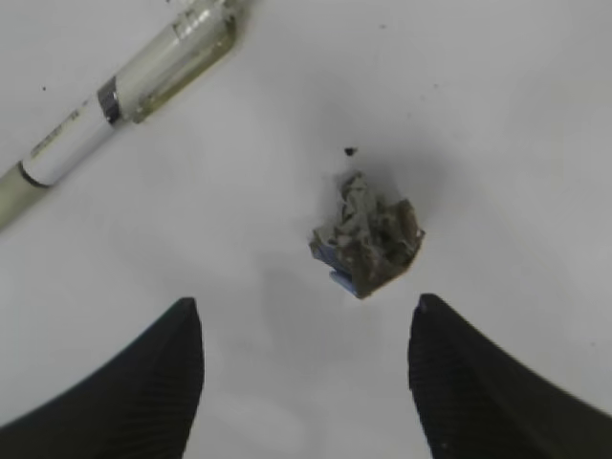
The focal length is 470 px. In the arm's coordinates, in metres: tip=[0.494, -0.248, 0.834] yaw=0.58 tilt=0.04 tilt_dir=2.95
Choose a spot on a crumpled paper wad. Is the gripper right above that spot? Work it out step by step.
Crumpled paper wad: at (368, 244)
Spot straight below the gripper: (304, 231)
Error right in the image ≈ 0.019 m
Error up in the image ≈ 0.008 m (measured parallel to the ground, though from here the point appears below the landing spot)
Image right, in the arm's axes = (cos(yaw), sin(yaw)) = (cos(0.58), sin(0.58)) = (0.836, 0.548)
Image up, in the arm's axes = (-sin(yaw), cos(yaw)) = (-0.548, 0.836)
Move = error right × image right + error up × image up = 0.019 × (0.836, 0.548) + 0.008 × (-0.548, 0.836) = (0.011, 0.017) m
Goal = tip + move = (0.494, -0.248) + (0.011, 0.017) = (0.505, -0.231) m
Length of the move = √(0.011² + 0.017²) = 0.02025 m
Lined up (within 0.02 m)? 0.02025 ≥ 0.02, so no
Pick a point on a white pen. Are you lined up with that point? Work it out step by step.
White pen: at (125, 91)
Spot straight below the gripper: (304, 231)
Error right in the image ≈ -0.054 m
Error up in the image ≈ 0.049 m
Image right, in the arm's axes = (cos(yaw), sin(yaw)) = (cos(0.58), sin(0.58)) = (0.836, 0.548)
Image up, in the arm's axes = (-sin(yaw), cos(yaw)) = (-0.548, 0.836)
Move = error right × image right + error up × image up = -0.054 × (0.836, 0.548) + 0.049 × (-0.548, 0.836) = (-0.072, 0.011) m
Goal = tip + move = (0.494, -0.248) + (-0.072, 0.011) = (0.422, -0.237) m
Length of the move = √((-0.072)² + 0.011²) = 0.073 m
Lined up (within 0.02 m)? 0.073 ≥ 0.02, so no
